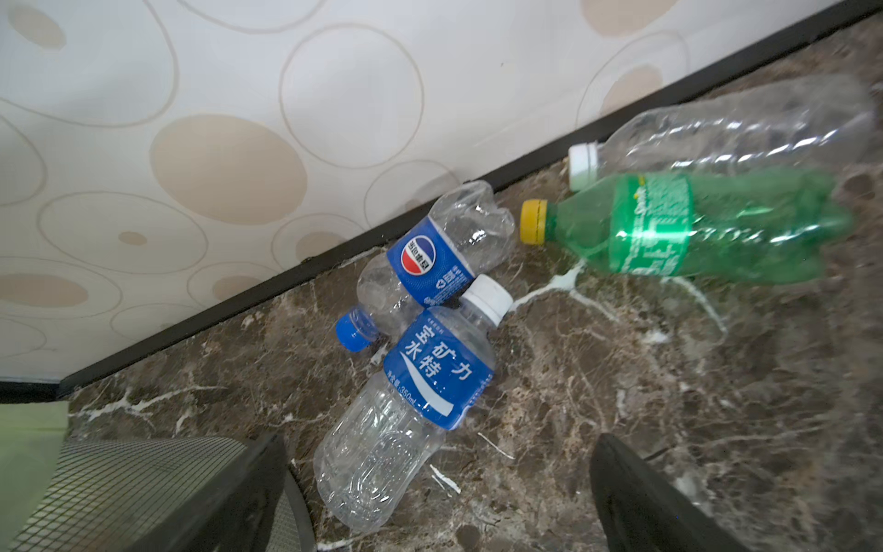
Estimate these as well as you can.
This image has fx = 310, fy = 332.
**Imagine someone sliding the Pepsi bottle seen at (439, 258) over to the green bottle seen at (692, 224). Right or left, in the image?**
Right

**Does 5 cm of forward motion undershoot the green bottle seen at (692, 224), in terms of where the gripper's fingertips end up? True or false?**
True

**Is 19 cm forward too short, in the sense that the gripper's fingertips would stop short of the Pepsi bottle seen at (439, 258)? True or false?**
False

